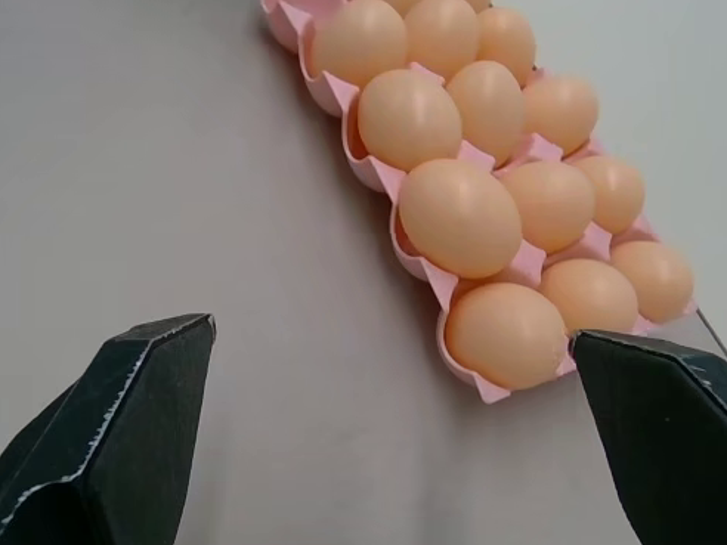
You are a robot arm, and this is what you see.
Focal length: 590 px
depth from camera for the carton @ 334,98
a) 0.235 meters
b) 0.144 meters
a

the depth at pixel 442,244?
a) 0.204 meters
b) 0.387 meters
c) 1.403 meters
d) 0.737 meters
a

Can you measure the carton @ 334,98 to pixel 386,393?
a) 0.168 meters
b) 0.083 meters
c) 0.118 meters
c

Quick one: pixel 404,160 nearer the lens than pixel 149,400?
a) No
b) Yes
a

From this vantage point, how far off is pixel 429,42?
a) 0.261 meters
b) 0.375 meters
a

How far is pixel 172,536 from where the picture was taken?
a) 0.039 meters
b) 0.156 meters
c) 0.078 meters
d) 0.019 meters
c

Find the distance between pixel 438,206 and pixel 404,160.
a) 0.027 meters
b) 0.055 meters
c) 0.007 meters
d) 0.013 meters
a

